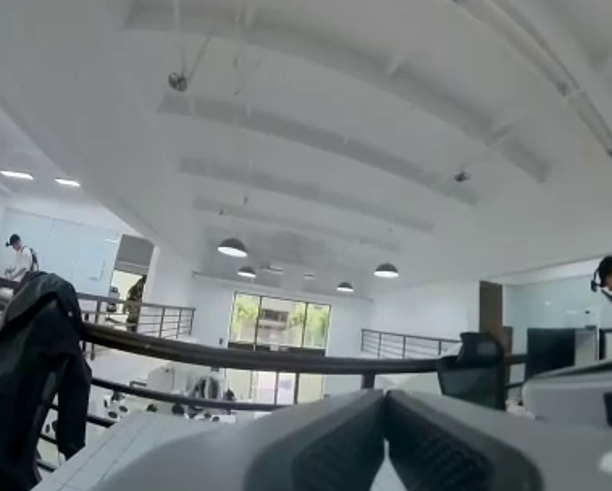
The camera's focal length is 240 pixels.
Depth of pixel (446, 130) from the viewer in feet?
8.5 ft

Depth estimate for pixel (247, 157), please. I need it in feet.
12.7 ft

Report the depth value at pixel (354, 138). I need it in feet.
10.6 ft

Which one is deeper in the image, pixel (548, 125) or pixel (328, 201)?
pixel (328, 201)

How far back from the lens is pixel (431, 131) in feet?
8.8 ft

Give an estimate of the distance between pixel (247, 157) and pixel (446, 130). I need it in feet.
9.6 ft

I'd like the distance from the camera to pixel (344, 202). I need it in feet.
14.8 ft

How far is it from pixel (548, 125) over to pixel (328, 201) in feet?
11.7 ft

